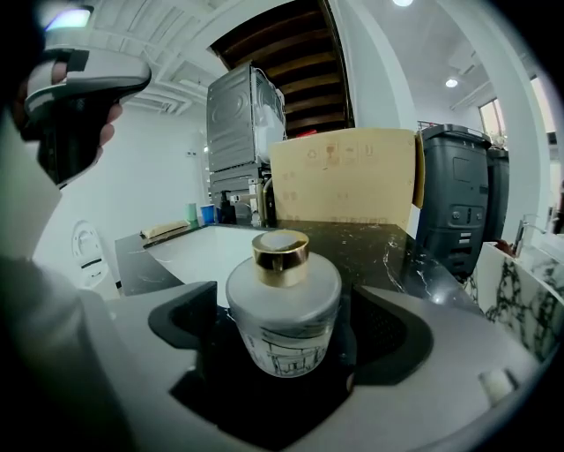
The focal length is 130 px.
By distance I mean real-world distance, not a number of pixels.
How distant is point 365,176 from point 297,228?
269 millimetres

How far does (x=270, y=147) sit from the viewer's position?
466mm

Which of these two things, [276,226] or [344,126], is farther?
[344,126]

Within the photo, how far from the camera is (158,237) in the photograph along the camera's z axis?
38.6cm

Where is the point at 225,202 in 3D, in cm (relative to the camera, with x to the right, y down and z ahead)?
(-24.8, -8.6, 55.5)

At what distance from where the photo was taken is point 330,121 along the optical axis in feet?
5.055

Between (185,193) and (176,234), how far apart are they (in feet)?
7.016

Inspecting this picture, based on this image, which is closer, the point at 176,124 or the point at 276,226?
the point at 276,226

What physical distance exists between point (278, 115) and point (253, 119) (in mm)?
342

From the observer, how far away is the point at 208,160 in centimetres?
93.5

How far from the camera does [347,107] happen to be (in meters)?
1.320

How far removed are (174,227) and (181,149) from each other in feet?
7.345

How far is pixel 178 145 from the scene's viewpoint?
5.729ft

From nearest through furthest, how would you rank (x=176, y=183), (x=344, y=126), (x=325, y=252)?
1. (x=325, y=252)
2. (x=344, y=126)
3. (x=176, y=183)

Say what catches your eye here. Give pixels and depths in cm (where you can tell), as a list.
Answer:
- gold cap [281,249]
- bottle [284,305]: 7.7 cm

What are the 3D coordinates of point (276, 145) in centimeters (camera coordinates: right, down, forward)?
(-2.1, -28.2, 45.1)

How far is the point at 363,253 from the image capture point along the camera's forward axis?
0.223 m

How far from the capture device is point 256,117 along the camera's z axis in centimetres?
73.9
